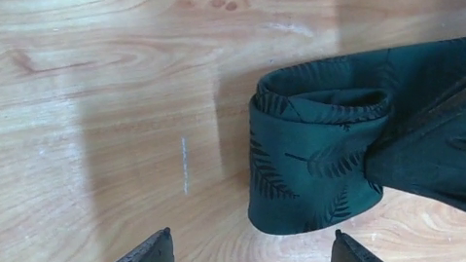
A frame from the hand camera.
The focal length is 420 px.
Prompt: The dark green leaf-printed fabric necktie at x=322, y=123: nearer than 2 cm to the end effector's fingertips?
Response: no

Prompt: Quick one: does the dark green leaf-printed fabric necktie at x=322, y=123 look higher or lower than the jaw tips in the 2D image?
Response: higher

